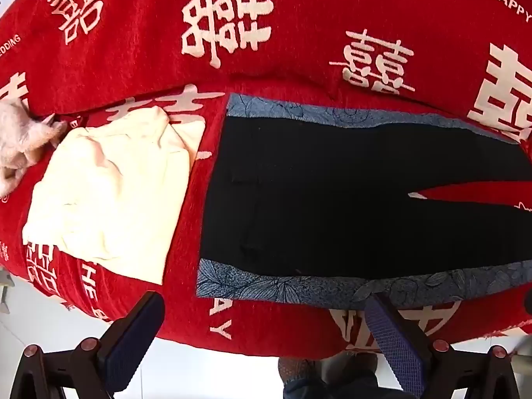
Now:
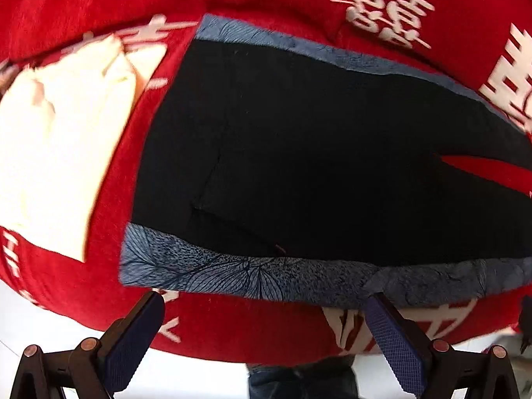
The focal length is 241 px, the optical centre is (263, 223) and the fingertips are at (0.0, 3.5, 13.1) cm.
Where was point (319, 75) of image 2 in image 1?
[324, 136]
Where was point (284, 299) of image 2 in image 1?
[301, 302]
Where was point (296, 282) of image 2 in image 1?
[307, 291]
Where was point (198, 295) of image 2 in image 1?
[246, 301]
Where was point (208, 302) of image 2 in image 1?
[252, 307]
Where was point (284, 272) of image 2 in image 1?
[299, 285]
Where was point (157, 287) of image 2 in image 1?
[220, 297]
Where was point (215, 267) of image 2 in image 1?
[257, 283]
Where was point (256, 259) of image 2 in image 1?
[282, 278]
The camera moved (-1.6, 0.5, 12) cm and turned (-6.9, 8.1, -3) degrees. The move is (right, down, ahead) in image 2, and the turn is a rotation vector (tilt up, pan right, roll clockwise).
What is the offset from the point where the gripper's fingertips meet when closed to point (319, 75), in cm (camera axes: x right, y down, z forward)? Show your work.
Match in image 1: (324, 136)
Lens distortion: too large to triangulate
Depth by eye ~ 26.0 cm
Right of the camera ~ 7.1 cm
Down from the camera ~ -18.8 cm
Offset = (right, down, depth) - fingertips = (7.1, -18.8, 26.0) - (0.0, 3.5, 13.1) = (7.1, -22.3, 12.9) cm
Would the fingertips close on that exact spot? no
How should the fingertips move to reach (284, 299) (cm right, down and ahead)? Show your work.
Match in image 1: (301, 302)
Lens distortion: too large to triangulate
Depth by eye ~ 18.8 cm
Right of the camera ~ 1.7 cm
Down from the camera ~ 6.2 cm
Offset = (right, down, depth) - fingertips = (1.7, 6.2, 18.8) - (0.0, 3.5, 13.1) = (1.7, 2.7, 5.7) cm
Would the fingertips close on that exact spot? no
